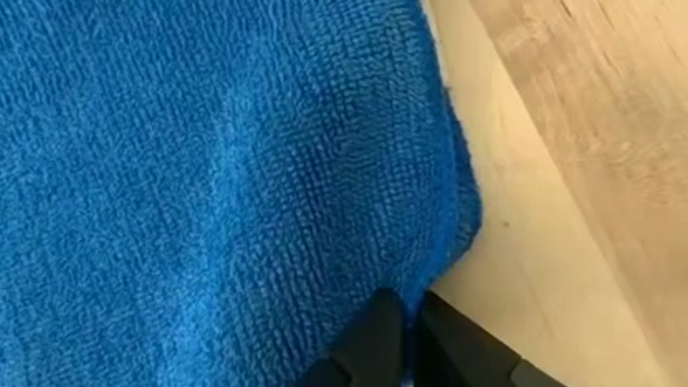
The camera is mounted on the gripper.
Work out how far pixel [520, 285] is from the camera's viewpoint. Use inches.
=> 4.0
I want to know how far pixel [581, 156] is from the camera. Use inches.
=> 4.1
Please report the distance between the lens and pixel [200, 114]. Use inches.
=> 4.3
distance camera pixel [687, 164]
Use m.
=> 0.103
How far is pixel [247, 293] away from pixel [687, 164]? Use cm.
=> 8.9
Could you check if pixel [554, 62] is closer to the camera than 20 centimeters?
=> Yes.
